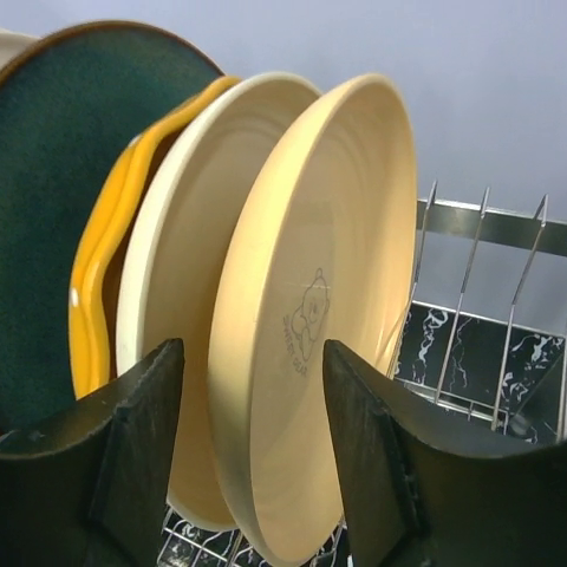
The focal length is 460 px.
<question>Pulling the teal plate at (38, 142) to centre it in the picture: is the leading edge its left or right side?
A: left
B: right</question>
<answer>B</answer>
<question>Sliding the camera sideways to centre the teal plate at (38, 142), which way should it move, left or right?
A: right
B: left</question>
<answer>B</answer>
